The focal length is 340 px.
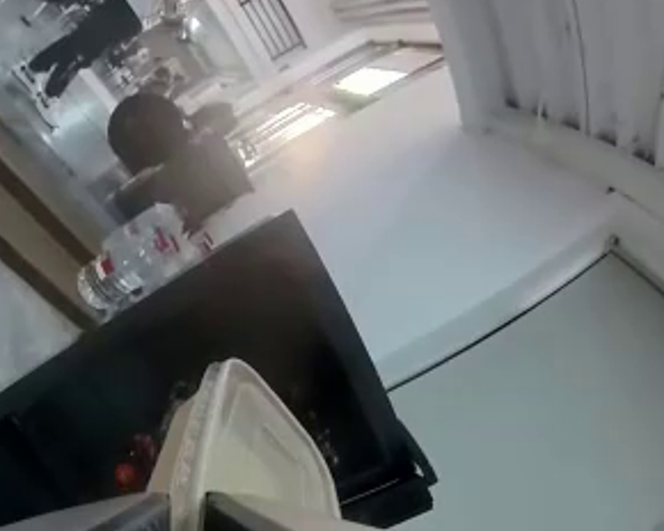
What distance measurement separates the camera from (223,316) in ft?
1.349

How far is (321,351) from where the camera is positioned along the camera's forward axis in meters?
0.447

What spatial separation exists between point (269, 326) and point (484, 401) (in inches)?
57.41

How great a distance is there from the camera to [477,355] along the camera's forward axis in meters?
1.726

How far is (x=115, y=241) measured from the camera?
170.5 cm

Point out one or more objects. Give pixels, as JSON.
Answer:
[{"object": "container", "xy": [250, 436]}]

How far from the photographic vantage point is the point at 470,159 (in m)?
2.546

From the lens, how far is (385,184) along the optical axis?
2616 millimetres

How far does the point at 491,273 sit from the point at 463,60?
1621 mm

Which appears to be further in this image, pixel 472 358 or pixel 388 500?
pixel 472 358

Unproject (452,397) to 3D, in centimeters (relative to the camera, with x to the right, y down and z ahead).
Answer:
(57.1, 56.7, 160.2)

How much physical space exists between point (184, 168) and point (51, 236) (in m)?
1.062

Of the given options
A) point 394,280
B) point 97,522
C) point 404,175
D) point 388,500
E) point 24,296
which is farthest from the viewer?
point 404,175

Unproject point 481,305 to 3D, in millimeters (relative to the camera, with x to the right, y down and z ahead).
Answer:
(704, 168, 1715)

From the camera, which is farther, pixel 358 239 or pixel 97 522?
pixel 358 239

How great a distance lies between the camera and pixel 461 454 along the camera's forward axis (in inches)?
55.39

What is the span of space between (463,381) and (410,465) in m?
1.310

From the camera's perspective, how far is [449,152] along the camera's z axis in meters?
2.681
